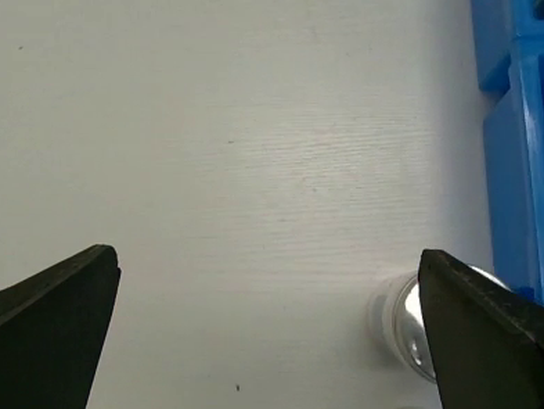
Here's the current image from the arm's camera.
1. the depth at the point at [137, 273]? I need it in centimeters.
41.3
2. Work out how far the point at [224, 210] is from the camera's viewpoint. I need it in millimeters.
416
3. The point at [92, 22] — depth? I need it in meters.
0.453
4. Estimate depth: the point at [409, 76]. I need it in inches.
16.7
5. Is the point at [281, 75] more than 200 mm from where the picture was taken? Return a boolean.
true
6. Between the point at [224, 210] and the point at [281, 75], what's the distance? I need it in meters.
0.116
